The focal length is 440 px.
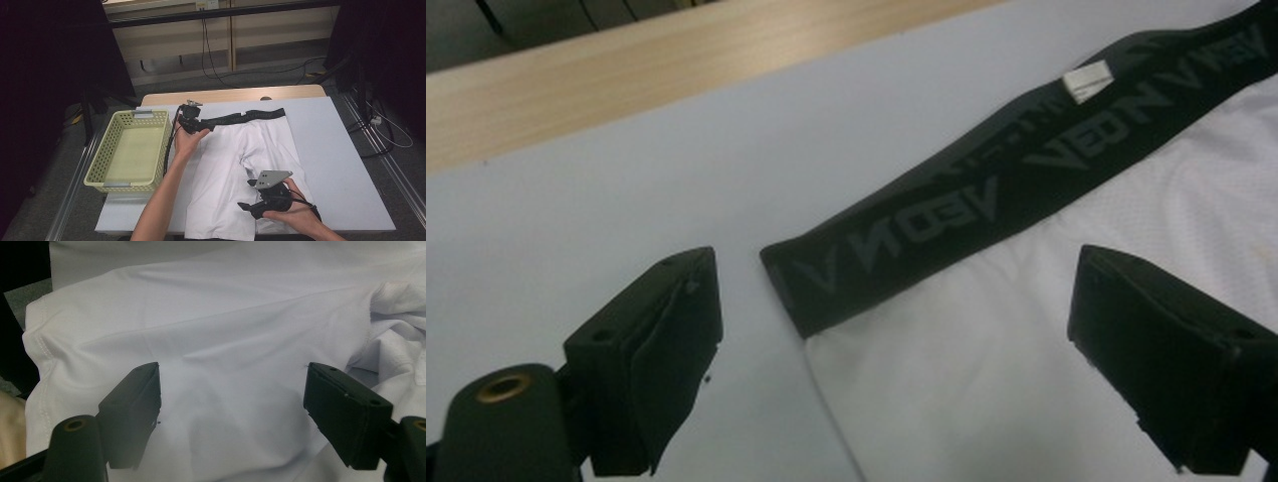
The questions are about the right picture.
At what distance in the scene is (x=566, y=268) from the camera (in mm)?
149

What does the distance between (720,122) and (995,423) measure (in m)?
0.155

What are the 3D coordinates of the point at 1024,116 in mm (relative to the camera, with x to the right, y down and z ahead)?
(73, -52, 183)

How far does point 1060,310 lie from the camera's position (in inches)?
5.81

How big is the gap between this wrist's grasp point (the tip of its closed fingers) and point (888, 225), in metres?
0.042

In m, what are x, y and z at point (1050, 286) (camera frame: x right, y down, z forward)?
(0.070, 0.016, 0.152)

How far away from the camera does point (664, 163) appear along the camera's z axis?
0.173 metres

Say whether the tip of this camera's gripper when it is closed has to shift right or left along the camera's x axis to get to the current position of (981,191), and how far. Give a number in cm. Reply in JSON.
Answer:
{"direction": "right", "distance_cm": 3.9}

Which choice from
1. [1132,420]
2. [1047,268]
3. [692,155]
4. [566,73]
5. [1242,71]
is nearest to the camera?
[1132,420]

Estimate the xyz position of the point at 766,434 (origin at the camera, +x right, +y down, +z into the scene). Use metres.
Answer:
(-0.024, 0.056, 0.125)

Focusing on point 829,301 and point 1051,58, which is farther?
point 1051,58

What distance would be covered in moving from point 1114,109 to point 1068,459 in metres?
0.144

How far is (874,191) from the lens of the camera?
0.169 meters

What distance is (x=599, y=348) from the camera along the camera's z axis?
61 millimetres

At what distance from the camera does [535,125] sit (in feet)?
0.686

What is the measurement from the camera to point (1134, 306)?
0.077 meters

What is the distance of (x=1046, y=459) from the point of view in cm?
12.5

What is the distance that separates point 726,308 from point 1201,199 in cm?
18.8

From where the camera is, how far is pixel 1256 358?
0.198 ft

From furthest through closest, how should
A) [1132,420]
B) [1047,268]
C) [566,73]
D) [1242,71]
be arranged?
[566,73] > [1242,71] > [1047,268] > [1132,420]

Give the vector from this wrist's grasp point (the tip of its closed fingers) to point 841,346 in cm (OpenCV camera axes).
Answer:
(-1.4, 2.7, 2.6)

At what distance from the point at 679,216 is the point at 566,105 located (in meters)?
0.114

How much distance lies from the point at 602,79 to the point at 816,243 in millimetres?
166

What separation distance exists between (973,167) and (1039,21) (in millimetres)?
117

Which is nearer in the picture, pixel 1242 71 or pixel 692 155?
pixel 692 155

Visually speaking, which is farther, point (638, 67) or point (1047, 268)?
point (638, 67)

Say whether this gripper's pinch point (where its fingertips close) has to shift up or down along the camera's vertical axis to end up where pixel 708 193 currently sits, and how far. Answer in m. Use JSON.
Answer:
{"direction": "up", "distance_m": 0.024}
